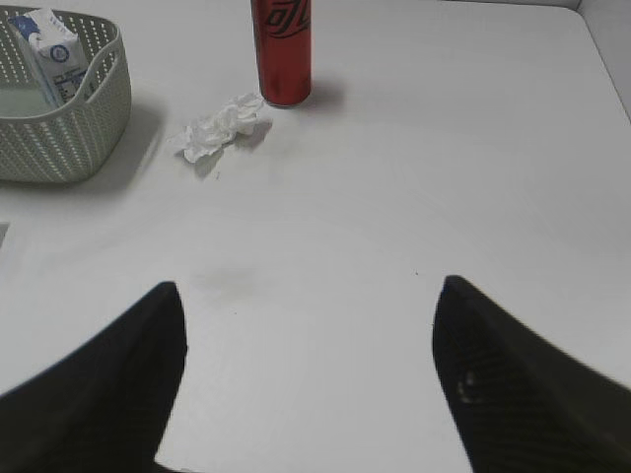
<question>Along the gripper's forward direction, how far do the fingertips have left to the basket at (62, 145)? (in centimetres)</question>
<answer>28.5 centimetres</answer>
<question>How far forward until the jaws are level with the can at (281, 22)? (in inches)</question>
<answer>14.4 inches</answer>
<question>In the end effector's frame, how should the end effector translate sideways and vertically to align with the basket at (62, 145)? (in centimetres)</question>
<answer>left: 19.5 centimetres / down: 3.5 centimetres</answer>
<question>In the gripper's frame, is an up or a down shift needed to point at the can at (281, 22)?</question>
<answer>up</answer>
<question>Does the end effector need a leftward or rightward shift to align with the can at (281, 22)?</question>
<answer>left</answer>
